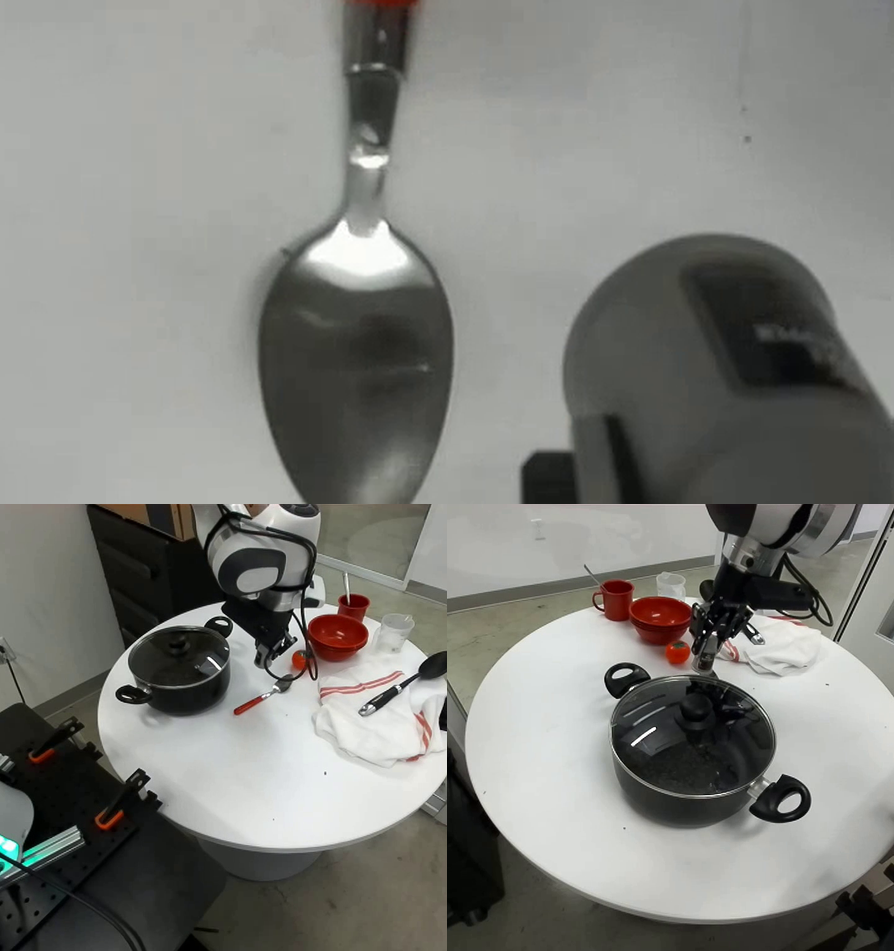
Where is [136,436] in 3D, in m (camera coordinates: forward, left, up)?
(0.246, 0.065, -0.039)

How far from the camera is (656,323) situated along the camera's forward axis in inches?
6.17

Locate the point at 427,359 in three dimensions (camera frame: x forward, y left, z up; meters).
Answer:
(0.242, 0.004, -0.022)

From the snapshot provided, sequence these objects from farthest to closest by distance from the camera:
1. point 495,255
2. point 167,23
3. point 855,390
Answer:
point 495,255 → point 167,23 → point 855,390

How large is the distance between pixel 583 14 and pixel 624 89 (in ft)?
0.057

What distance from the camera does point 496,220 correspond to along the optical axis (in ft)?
0.793

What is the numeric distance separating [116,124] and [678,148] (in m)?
0.110

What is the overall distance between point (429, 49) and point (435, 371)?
0.066 meters

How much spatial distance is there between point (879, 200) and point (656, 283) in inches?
4.40

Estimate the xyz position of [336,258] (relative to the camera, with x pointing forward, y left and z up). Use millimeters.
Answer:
(235, 22, -2)

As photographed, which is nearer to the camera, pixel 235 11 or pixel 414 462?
pixel 235 11

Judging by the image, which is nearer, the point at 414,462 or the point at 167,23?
the point at 167,23

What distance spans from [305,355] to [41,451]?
0.059m

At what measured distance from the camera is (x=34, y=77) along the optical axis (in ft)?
0.717

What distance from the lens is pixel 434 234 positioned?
24.0 cm

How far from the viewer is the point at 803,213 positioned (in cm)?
25.2

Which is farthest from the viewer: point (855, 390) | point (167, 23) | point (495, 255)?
point (495, 255)

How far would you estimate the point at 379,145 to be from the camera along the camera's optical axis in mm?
228

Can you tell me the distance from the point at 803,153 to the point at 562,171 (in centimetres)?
5.3

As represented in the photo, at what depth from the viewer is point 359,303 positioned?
0.237m

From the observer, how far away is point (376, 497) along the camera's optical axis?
0.806 feet

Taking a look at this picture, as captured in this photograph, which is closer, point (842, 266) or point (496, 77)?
point (496, 77)

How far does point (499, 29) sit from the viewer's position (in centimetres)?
22.8
